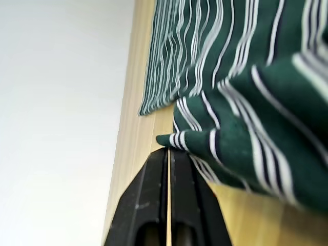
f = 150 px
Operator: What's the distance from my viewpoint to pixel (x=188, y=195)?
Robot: In camera coordinates, pixel (x=188, y=195) has a depth of 5.9cm.
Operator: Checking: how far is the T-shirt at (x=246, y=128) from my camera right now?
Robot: The range from the camera to the T-shirt at (x=246, y=128) is 8.5cm.
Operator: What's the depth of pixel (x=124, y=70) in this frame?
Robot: From where the picture was taken, pixel (x=124, y=70) is about 62.8cm away.
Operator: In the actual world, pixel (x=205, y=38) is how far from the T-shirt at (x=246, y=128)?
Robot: Going straight from pixel (x=205, y=38) to the T-shirt at (x=246, y=128) covers 10.3cm.
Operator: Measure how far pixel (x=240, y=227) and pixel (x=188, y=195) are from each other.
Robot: Pixel (x=240, y=227) and pixel (x=188, y=195) are 7.9cm apart.
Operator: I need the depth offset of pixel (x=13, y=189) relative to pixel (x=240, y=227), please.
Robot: The distance from the camera to pixel (x=13, y=189) minus the distance to pixel (x=240, y=227) comes out to 37.8cm.
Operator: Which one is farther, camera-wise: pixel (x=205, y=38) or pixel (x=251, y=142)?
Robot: Comparing pixel (x=205, y=38) with pixel (x=251, y=142), the object at greater depth is pixel (x=205, y=38).
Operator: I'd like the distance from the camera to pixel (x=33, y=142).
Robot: The estimated depth of pixel (x=33, y=142) from the camera is 50.9cm.
